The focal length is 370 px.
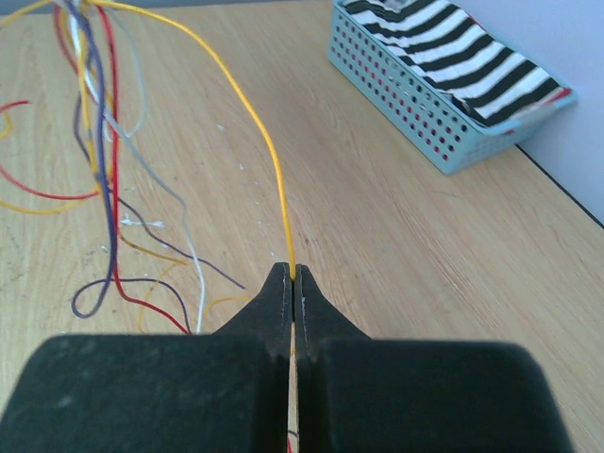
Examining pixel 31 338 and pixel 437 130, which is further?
pixel 437 130

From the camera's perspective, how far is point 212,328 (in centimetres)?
30.8

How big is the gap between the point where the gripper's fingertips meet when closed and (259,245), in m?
0.216

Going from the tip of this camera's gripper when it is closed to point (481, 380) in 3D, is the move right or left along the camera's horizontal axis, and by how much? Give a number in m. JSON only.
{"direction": "right", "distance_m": 0.021}

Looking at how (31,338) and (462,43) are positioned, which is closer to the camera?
(31,338)

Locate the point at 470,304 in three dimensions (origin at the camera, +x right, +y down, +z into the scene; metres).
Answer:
(0.165, 0.075, 0.365)

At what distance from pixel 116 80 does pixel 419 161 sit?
0.387m

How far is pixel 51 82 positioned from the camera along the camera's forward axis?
0.439 meters

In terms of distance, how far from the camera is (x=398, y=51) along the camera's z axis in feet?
1.534

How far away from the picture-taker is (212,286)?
12.96 inches

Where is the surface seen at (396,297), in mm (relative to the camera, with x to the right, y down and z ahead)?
(89, 66, 355)

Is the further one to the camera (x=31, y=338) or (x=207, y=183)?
(x=207, y=183)

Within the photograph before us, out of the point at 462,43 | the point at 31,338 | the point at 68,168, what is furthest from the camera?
the point at 462,43

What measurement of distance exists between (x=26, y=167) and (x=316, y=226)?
0.296m

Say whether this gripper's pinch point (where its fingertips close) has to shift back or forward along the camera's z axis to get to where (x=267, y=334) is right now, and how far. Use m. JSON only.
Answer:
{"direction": "back", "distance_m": 0.071}

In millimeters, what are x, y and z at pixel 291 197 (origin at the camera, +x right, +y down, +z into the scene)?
(-14, -34, 403)

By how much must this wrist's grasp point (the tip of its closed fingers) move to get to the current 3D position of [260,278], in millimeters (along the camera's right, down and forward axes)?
(-35, 28, 193)

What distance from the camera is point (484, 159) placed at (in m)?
0.498

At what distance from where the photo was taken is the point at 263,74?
0.522m

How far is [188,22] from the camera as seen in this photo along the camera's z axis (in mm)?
565

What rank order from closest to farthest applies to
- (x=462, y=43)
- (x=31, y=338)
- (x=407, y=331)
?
(x=31, y=338) < (x=407, y=331) < (x=462, y=43)

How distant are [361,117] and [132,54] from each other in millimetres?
323

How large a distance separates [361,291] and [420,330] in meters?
0.064

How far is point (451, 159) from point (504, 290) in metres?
0.163

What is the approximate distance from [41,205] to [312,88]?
0.361 m

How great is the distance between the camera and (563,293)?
39.3 cm

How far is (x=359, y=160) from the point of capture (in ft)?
1.490
